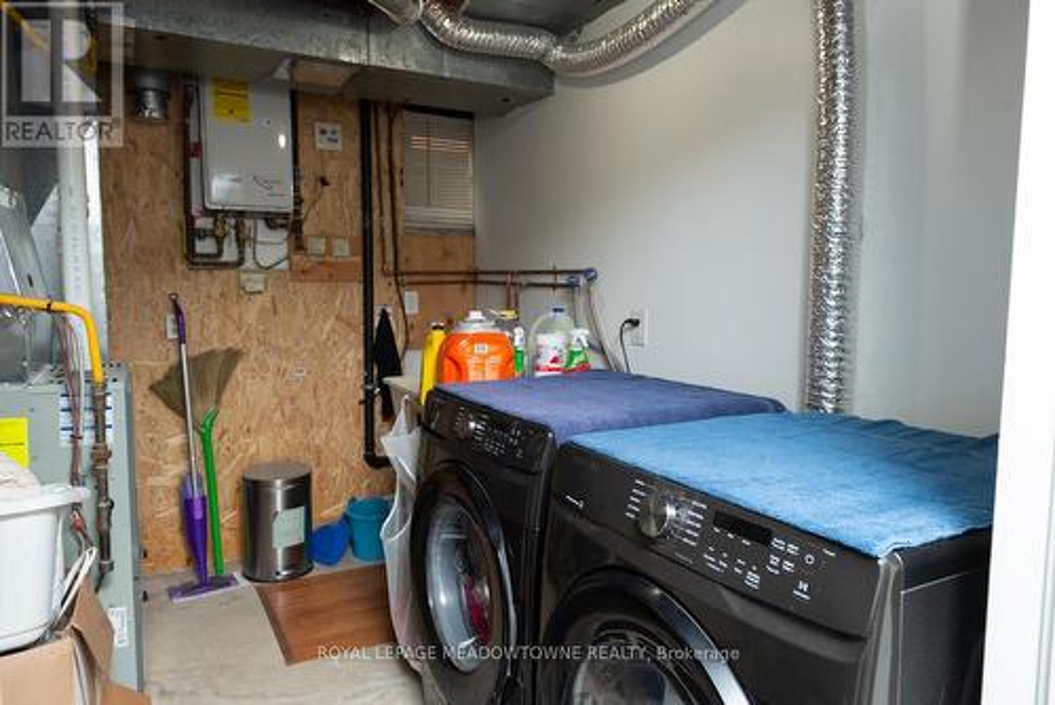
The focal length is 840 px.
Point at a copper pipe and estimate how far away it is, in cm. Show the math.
Pixel: (490, 273)
Endpoints: (382, 273), (593, 271)
Size in the image = √((593 - 382)² + (273 - 271)²) = 211 px
Physical size ≈ 84.7 cm
Depth = focal length · physical size / size in the image = 840 · 84.7 / 211 = 337.2 cm
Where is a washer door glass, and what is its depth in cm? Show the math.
Pixel: (463, 585)
Endpoints: (452, 501), (471, 672)
Size in the image = √((471 - 452)² + (672 - 501)²) = 172 px
Physical size ≈ 41.2 cm
Depth = focal length · physical size / size in the image = 840 · 41.2 / 172 = 201.2 cm
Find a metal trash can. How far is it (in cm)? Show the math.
Pixel: (277, 522)
Endpoints: (275, 581), (279, 463)
Size in the image = √((279 - 275)² + (581 - 463)²) = 118 px
Physical size ≈ 42.3 cm
Depth = focal length · physical size / size in the image = 840 · 42.3 / 118 = 301.1 cm
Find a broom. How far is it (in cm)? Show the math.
Pixel: (203, 421)
Endpoints: (197, 355), (218, 575)
Size in the image = √((218 - 197)² + (575 - 355)²) = 221 px
Physical size ≈ 80.5 cm
Depth = focal length · physical size / size in the image = 840 · 80.5 / 221 = 306.0 cm
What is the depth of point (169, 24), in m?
2.344
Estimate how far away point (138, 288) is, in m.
2.972
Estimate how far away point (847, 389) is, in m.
1.818
